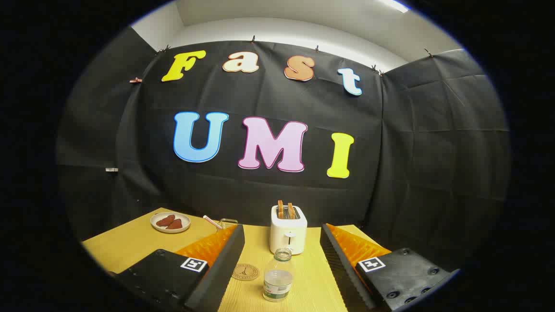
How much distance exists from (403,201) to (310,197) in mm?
624

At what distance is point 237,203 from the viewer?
801mm

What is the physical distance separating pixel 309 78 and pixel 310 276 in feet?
3.92

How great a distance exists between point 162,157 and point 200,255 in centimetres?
96.5

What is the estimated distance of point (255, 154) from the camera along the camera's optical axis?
0.83 meters

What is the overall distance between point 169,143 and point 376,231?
4.927ft

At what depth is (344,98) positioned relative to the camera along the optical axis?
939mm

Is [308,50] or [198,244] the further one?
[308,50]

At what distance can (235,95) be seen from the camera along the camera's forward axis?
0.85m

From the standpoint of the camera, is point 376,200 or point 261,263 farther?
point 376,200

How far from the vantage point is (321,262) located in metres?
0.42

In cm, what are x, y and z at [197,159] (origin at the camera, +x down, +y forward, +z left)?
(1.5, 79.7, 44.7)

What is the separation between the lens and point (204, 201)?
2.590ft

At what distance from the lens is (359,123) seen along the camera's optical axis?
93.4 cm

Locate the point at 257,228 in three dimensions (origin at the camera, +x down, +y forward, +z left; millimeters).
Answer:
(413, 701, 105)

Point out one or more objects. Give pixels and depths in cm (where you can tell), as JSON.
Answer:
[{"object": "bottle", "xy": [277, 279]}, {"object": "square black-and-white coded marker", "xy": [194, 264]}, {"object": "round coaster", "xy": [245, 272], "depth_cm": 34.2}, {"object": "twin marker", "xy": [372, 264]}]

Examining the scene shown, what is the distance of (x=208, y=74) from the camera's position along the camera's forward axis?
0.84m

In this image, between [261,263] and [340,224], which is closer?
[261,263]
